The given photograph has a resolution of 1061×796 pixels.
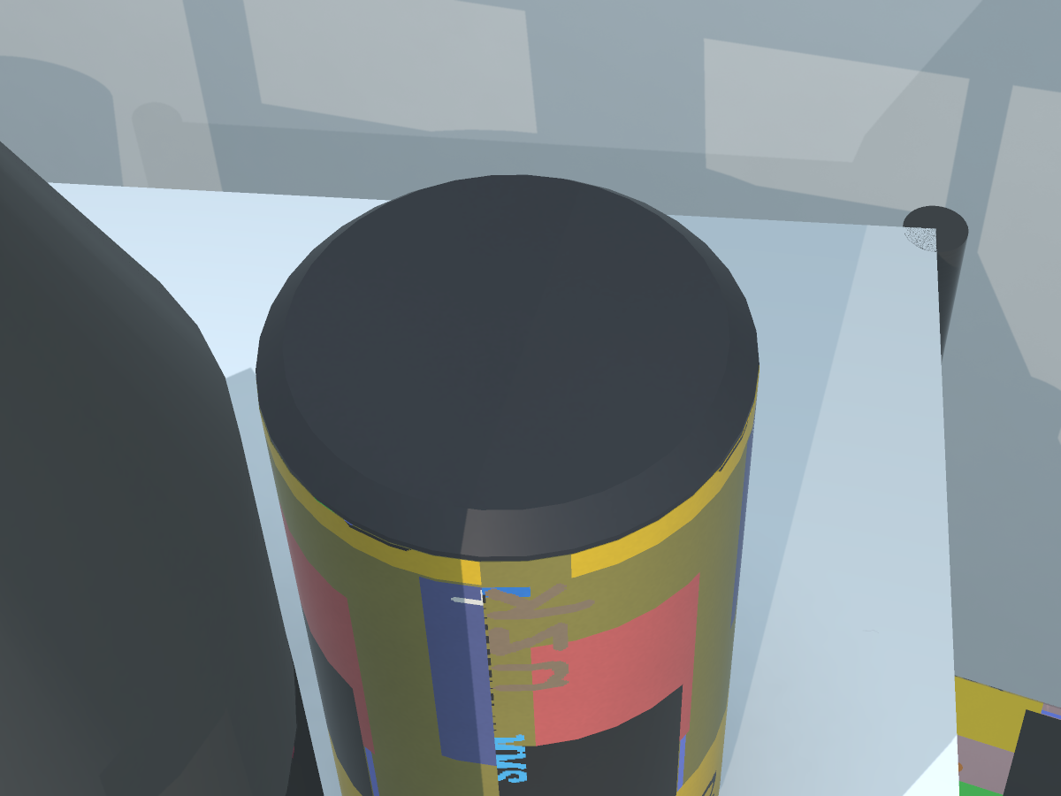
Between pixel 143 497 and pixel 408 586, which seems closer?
pixel 143 497

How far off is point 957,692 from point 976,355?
7.73 inches

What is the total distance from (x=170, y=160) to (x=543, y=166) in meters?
0.229

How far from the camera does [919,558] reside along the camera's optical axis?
0.376 m

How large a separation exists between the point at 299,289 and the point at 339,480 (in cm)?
3.2

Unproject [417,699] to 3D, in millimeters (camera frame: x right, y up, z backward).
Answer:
(-15, -41, -266)

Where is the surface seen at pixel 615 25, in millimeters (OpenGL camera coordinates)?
(38, 166, -866)

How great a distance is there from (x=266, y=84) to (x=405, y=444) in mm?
769

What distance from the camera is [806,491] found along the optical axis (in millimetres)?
387

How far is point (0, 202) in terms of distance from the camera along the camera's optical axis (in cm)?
13.7

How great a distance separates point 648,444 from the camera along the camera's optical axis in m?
0.240

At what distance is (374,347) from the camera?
0.252m

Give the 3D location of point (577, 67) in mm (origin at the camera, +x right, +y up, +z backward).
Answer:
(22, 151, -894)

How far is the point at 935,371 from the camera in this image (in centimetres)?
40.5

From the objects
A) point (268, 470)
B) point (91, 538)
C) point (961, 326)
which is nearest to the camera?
point (91, 538)

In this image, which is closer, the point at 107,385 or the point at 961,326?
the point at 107,385

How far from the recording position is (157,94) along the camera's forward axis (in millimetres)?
1021

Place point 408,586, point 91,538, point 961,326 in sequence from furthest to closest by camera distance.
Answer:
point 961,326
point 408,586
point 91,538

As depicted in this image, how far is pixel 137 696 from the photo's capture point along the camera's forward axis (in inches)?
5.62

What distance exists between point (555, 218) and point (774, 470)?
0.454ft

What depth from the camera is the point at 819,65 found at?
2.754 ft

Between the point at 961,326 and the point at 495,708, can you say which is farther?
the point at 961,326

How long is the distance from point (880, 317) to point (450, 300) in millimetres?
180
